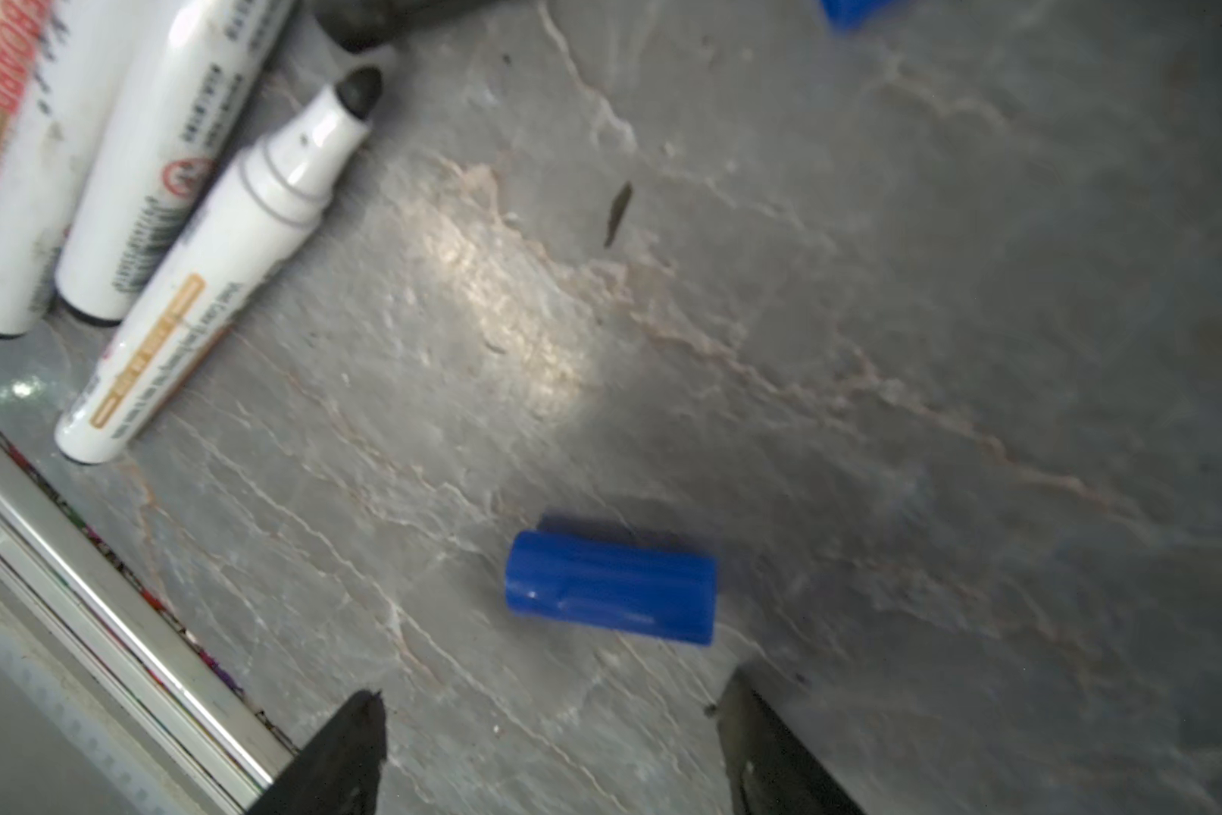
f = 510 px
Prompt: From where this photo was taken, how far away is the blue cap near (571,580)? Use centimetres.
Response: about 8.4 centimetres

